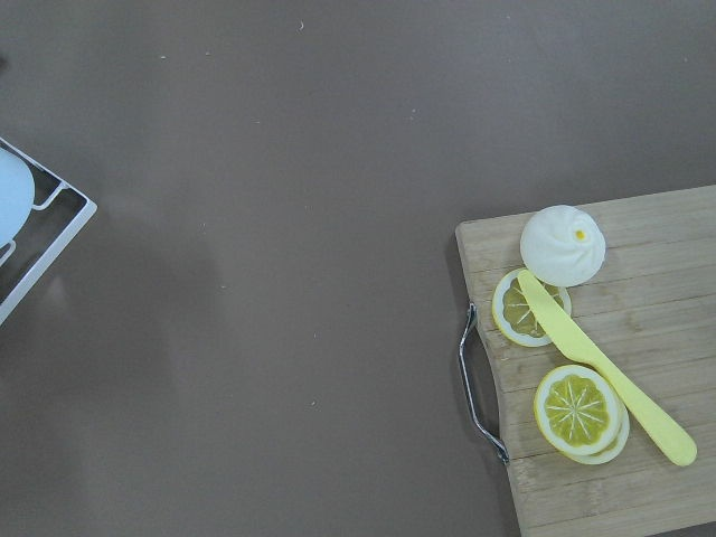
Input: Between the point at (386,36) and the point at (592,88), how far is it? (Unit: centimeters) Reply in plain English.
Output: It's about 17.7 cm.
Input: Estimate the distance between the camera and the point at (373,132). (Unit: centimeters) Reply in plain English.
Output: About 41.3 cm from the camera.
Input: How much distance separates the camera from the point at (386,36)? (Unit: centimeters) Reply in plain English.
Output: Around 43.4 cm.
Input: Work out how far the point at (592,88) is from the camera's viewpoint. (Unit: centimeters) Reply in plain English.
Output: The depth is 43.4 cm.
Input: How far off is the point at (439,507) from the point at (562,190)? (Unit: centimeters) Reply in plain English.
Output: Straight line: 25.5 cm.
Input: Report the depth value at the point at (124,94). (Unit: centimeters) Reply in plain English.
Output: It's about 40.8 cm away.
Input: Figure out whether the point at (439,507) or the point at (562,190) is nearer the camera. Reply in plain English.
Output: The closer one is the point at (439,507).
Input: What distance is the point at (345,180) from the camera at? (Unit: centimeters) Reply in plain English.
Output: I'd estimate 40.2 cm.
